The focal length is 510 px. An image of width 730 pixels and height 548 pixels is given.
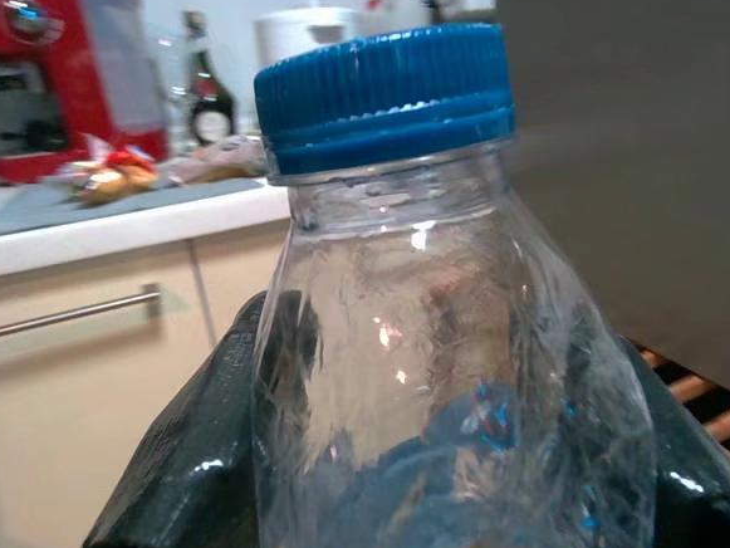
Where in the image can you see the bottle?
(431, 378)

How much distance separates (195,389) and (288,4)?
3.756 ft

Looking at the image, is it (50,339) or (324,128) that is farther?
(50,339)

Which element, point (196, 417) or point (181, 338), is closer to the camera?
point (196, 417)

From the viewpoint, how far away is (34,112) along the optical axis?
833 mm

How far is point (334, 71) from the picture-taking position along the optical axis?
61 millimetres

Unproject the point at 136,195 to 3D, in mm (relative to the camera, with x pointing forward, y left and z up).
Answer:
(580, 258, 89)

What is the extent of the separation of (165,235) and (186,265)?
0.045 meters

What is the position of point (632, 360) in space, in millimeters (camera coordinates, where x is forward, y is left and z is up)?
(77, -41, -13)

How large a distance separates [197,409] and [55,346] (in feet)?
1.893

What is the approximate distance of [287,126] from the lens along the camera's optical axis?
0.065 meters

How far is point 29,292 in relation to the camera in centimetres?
52.2

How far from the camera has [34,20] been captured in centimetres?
74.4

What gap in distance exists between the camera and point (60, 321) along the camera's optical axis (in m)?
0.536

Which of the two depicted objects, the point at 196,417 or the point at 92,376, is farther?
the point at 92,376

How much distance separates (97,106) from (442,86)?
0.891 m

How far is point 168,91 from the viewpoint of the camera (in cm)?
92.9

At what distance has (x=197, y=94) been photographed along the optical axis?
91.6 cm
